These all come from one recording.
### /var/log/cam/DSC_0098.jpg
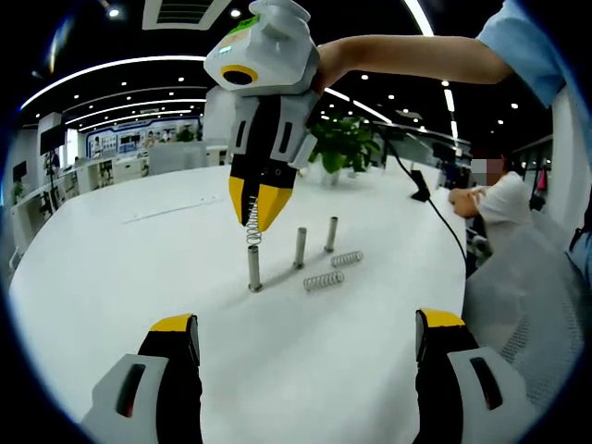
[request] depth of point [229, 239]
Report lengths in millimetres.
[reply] Estimated at 327 mm.
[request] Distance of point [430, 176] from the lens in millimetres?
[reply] 1227 mm, roughly.
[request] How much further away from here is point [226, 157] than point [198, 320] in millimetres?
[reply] About 2556 mm.
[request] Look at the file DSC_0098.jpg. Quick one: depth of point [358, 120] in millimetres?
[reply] Somewhere near 662 mm.
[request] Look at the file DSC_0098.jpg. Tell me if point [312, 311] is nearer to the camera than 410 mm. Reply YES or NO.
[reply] YES
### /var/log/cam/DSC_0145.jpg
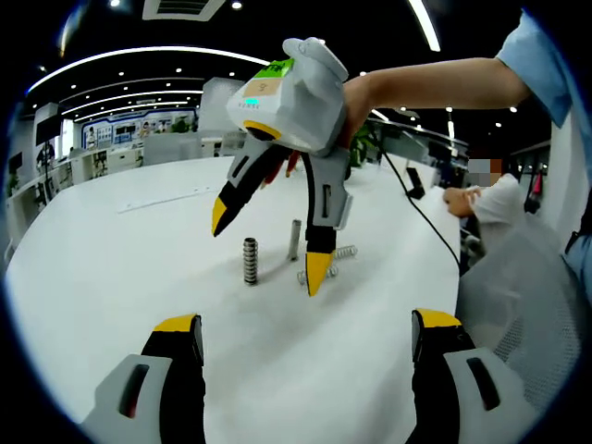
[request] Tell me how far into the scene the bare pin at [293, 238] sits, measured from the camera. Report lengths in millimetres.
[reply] That's 261 mm.
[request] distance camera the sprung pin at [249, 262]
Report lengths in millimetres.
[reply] It's 206 mm away.
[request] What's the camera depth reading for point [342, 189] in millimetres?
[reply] Estimated at 155 mm.
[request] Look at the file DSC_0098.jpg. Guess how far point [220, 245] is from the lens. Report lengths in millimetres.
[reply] Somewhere near 303 mm.
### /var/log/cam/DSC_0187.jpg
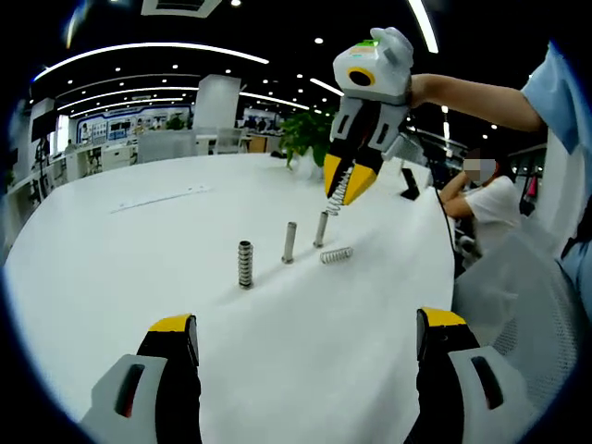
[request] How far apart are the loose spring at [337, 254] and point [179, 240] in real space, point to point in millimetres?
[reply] It comes to 253 mm.
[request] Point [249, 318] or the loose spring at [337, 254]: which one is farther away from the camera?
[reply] That's the loose spring at [337, 254].
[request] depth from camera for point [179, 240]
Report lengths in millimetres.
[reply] Roughly 266 mm.
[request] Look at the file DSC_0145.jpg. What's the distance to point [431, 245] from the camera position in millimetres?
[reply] I'd say 379 mm.
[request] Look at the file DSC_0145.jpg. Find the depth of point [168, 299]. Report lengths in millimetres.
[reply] Maybe 168 mm.
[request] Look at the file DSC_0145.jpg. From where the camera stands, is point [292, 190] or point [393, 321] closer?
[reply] That's point [393, 321].
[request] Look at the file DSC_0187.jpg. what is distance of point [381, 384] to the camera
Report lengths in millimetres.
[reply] I'd estimate 122 mm.
